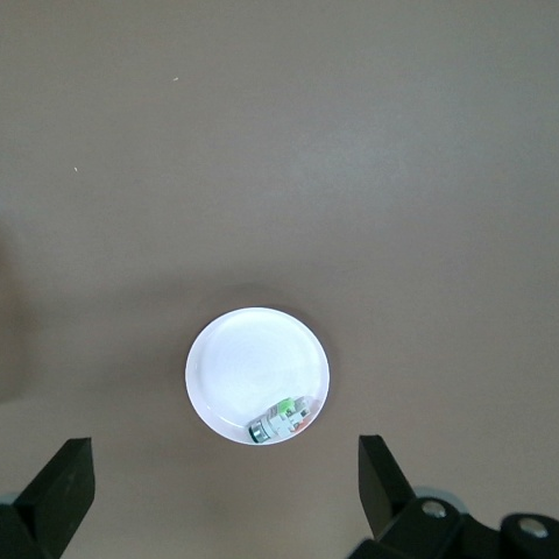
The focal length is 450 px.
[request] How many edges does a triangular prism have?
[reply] Nine edges
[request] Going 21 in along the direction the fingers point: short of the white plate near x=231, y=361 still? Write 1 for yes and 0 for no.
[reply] 0
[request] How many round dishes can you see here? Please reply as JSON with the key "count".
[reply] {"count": 1}
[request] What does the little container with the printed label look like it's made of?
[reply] Clear plastic or glass
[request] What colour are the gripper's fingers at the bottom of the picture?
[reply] Black
